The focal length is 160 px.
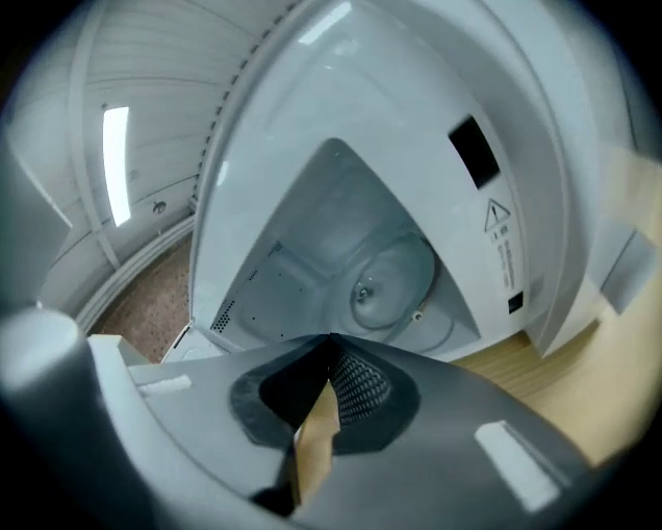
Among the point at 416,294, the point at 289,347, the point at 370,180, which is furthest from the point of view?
the point at 370,180

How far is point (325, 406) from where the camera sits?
219mm

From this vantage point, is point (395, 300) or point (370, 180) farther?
point (370, 180)

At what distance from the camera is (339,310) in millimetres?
306

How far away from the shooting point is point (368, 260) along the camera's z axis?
327 mm

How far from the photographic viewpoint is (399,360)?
6.9cm

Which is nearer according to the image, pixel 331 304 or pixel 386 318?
pixel 386 318

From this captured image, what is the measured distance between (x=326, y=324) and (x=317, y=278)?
15.0cm

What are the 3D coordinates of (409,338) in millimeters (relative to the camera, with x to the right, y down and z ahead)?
(86, 81, 153)

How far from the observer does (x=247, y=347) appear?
8.69 inches

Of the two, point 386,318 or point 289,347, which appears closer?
point 289,347

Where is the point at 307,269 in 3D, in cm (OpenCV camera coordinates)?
(-6.5, 1.2, 43.1)

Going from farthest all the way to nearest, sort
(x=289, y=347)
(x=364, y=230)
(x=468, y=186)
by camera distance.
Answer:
(x=364, y=230) → (x=289, y=347) → (x=468, y=186)

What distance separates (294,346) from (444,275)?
0.17 meters

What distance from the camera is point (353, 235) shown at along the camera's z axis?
35.5cm

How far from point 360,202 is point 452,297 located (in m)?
0.24

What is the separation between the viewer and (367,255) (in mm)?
340

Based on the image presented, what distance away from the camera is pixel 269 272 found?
0.35 m

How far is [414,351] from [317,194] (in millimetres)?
305

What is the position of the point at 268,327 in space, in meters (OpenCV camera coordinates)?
(-0.119, 0.119, 0.276)

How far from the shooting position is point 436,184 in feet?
0.13

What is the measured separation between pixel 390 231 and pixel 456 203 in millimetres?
286

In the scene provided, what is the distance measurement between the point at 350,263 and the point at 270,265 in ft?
0.64
